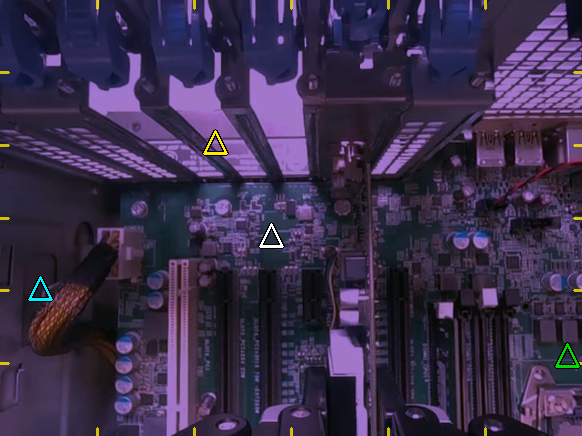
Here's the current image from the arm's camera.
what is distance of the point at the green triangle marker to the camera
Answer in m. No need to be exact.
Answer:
0.20
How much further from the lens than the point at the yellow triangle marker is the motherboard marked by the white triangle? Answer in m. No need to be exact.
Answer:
0.07
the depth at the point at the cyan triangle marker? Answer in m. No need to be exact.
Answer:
0.17
